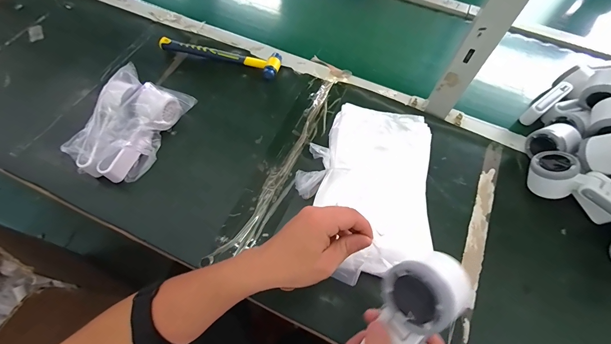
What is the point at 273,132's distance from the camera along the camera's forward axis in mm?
534

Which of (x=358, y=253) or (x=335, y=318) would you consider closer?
(x=358, y=253)

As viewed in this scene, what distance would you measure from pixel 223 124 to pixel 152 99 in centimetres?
12.0

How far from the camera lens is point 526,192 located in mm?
486

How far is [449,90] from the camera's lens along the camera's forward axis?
487 mm

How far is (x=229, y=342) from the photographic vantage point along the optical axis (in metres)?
0.530

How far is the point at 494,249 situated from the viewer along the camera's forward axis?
44.2 cm

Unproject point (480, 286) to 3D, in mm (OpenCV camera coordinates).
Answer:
(247, 162, 420)

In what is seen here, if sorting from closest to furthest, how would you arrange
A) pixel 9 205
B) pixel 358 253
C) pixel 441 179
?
pixel 358 253, pixel 441 179, pixel 9 205

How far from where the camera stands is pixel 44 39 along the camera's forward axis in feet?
2.083

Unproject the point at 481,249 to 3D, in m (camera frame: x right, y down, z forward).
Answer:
(0.263, 0.115, 0.443)

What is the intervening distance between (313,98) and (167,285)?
39.3 centimetres

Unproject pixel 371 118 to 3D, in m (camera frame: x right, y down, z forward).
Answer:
(0.100, -0.081, 0.454)

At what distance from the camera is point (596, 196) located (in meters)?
0.417

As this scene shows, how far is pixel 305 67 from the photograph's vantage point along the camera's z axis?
601 millimetres

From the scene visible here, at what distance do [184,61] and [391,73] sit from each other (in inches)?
17.28

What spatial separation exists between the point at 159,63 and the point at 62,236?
103.2cm

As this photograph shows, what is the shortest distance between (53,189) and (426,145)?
0.599 m

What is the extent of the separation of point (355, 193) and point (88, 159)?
15.71 inches

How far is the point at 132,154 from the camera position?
47.1 centimetres

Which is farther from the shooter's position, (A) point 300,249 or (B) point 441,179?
(B) point 441,179

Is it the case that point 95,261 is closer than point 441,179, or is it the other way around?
point 441,179

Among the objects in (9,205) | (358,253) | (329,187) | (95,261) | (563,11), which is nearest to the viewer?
(358,253)
